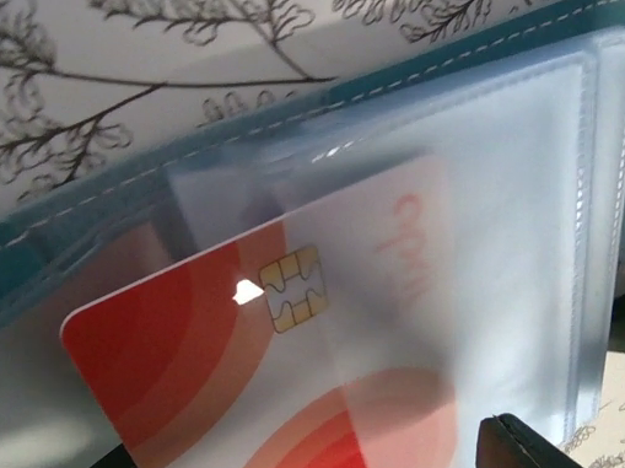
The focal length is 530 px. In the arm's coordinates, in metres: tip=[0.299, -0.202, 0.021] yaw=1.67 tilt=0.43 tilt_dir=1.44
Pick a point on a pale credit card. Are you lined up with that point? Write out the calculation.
Pale credit card: pixel (222, 386)
Going straight down, the gripper lands at: (339, 441)
Offset right in the image ≈ -0.018 m
Offset up in the image ≈ 0.027 m
Image right, in the arm's axes = (cos(yaw), sin(yaw)) = (cos(1.67), sin(1.67)) = (-0.099, 0.995)
Image up, in the arm's axes = (-sin(yaw), cos(yaw)) = (-0.995, -0.099)
Move = offset right · image right + offset up · image up = -0.018 · (-0.099, 0.995) + 0.027 · (-0.995, -0.099) = (-0.025, -0.021) m
New position = tip + move = (0.299, -0.202) + (-0.025, -0.021) = (0.274, -0.223) m
Length of the move = √((-0.025)² + (-0.021)²) = 0.033 m
Lined up (within 0.02 m)? 0.033 ≥ 0.02, so no
